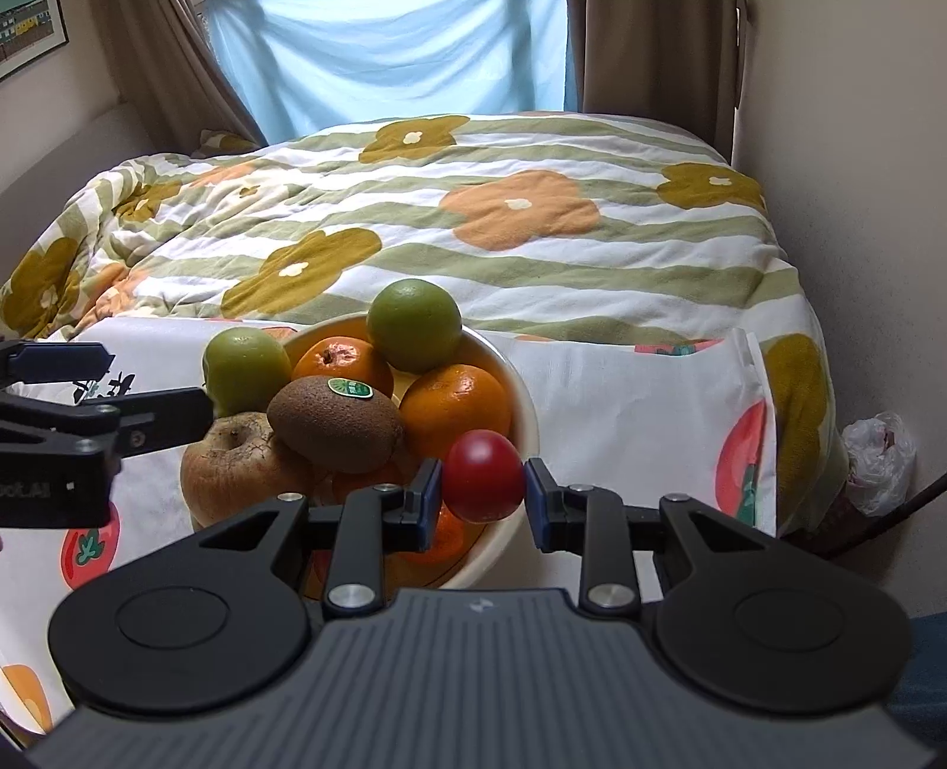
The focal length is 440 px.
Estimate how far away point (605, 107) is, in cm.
113.5
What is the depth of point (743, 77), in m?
0.865
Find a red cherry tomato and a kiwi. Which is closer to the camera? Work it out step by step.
Red cherry tomato: at (481, 481), depth ≈ 12.8 cm
Kiwi: at (343, 433), depth ≈ 18.3 cm
Compare the depths: 12.8 < 18.3
Closer: red cherry tomato
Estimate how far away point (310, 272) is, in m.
0.685
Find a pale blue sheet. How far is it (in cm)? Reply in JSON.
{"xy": [307, 65], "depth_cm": 123.3}
